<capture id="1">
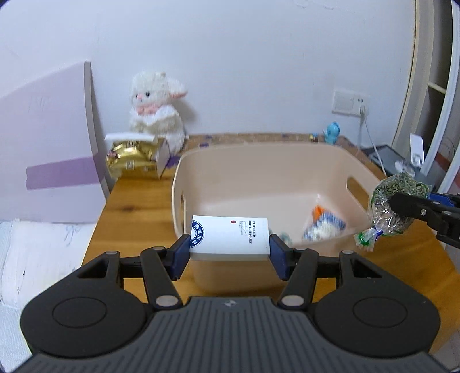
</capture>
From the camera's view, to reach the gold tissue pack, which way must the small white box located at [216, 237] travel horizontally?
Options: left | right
left
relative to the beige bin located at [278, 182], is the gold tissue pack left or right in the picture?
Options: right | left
left
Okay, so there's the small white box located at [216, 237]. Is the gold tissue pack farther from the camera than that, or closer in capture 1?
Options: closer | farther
farther
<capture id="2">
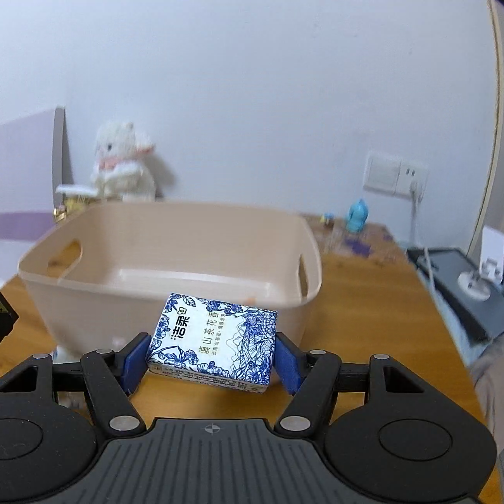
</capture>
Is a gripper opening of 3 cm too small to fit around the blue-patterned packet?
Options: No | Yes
Yes
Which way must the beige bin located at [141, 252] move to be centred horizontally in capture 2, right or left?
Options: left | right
right
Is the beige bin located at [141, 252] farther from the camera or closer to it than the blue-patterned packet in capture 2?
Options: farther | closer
farther
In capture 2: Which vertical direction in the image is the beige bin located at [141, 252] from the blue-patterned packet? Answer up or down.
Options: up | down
up
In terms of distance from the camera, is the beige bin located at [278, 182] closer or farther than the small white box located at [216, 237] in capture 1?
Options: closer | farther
farther
